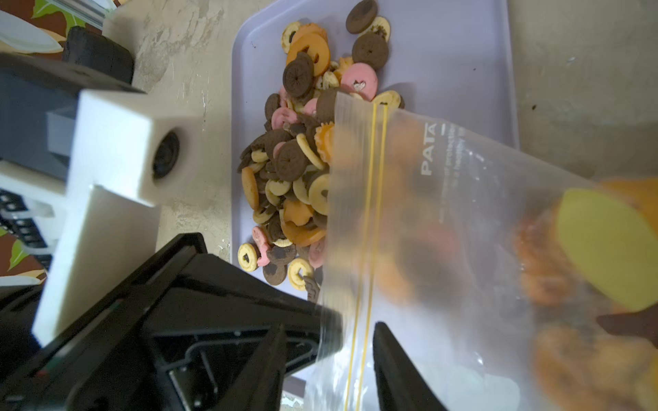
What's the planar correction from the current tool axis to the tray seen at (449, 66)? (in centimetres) Right: 9.1 centimetres, then up: 9.8 centimetres
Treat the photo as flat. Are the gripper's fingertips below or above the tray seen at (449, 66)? Below
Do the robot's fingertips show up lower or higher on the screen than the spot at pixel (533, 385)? Higher
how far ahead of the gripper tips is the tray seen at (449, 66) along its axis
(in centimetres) About 14.0 centimetres
